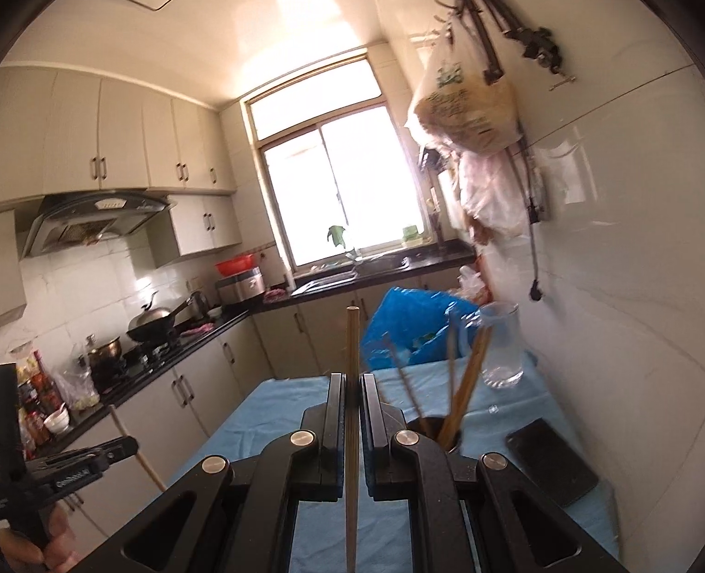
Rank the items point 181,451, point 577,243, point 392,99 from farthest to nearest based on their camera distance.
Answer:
point 392,99 → point 181,451 → point 577,243

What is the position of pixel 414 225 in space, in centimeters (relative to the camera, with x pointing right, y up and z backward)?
(46.7, 46.1, -206.8)

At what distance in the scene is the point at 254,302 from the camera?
187.6cm

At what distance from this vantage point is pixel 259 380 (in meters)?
1.699

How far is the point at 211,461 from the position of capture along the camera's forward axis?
0.054 metres

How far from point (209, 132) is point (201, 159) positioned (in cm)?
35.9

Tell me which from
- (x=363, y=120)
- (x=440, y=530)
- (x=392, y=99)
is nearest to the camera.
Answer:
(x=440, y=530)

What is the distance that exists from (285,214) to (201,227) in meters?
0.725

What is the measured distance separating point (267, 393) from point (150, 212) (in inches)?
49.29

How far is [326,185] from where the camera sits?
2.167 meters

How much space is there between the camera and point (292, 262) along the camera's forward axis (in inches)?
93.36

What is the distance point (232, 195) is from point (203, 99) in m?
0.953

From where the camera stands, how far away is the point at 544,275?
0.595 m

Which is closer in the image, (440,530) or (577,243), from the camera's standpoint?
(440,530)

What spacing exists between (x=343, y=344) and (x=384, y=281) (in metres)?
0.459

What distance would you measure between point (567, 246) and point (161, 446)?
4.957 feet

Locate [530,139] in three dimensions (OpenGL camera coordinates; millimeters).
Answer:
(379, 321, -460)

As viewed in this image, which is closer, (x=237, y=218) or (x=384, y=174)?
(x=384, y=174)

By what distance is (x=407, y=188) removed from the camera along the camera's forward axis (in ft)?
6.658

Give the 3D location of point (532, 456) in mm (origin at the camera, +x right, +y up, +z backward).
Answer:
(250, -225, -277)

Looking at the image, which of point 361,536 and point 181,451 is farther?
point 181,451

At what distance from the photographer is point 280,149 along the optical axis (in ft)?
7.134

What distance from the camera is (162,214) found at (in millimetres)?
1533
